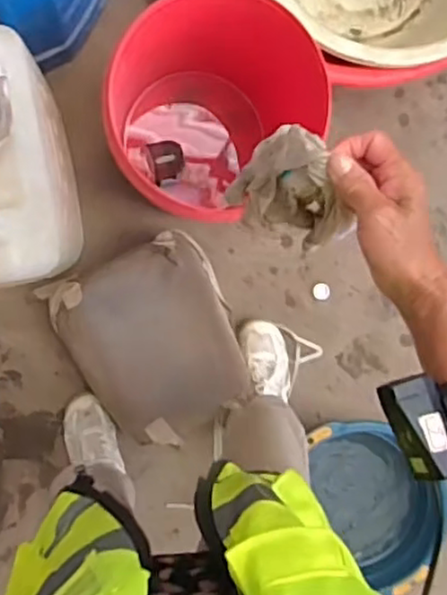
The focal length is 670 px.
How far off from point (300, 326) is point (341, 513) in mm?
376

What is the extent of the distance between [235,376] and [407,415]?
0.765 metres

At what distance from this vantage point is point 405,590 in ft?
4.182

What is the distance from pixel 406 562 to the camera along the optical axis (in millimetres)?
1314

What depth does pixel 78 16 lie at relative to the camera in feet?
3.642

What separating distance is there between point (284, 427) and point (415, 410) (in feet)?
1.596

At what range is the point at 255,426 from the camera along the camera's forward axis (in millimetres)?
888

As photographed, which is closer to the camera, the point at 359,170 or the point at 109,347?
the point at 359,170

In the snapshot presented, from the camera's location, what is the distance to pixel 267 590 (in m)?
0.378

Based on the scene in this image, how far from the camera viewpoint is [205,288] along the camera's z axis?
3.937 feet

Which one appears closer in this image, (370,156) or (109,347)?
(370,156)

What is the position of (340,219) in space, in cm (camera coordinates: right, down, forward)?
(9.1, -6.0, 52.9)

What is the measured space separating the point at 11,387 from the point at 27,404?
4.6cm

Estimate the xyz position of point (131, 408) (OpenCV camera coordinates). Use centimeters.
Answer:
(-16.2, 19.5, 116.9)

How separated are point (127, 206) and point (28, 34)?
370mm

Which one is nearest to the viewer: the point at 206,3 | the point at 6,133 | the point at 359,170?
the point at 359,170

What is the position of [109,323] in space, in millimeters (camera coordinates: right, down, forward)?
(-200, 45, 1160)

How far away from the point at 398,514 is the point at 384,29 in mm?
940

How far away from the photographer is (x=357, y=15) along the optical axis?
1316 mm

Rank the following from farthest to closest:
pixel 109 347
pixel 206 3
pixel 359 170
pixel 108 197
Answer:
pixel 108 197 > pixel 109 347 > pixel 206 3 > pixel 359 170

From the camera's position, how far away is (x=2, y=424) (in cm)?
130.3

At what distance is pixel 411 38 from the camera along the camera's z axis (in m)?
1.303

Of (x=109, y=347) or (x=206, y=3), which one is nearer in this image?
(x=206, y=3)
